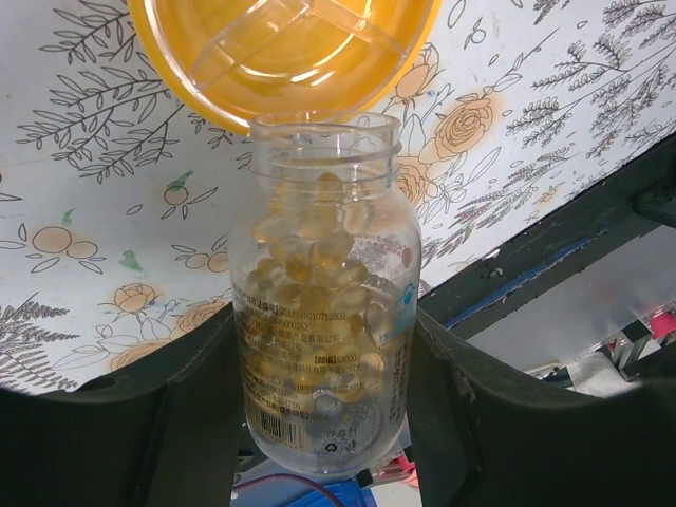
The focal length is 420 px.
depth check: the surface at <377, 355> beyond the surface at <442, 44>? No.
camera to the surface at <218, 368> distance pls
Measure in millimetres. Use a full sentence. The surface at <218, 368> lies at roughly 101 mm from the camera.
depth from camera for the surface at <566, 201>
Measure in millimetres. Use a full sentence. The picture puts the surface at <566, 201> at a depth of 246 mm.
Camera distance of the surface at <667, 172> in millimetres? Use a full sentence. The surface at <667, 172> appears at a camera distance of 268 mm.
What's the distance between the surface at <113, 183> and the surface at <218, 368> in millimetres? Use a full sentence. The distance separating the surface at <113, 183> and the surface at <218, 368> is roughly 70 mm.
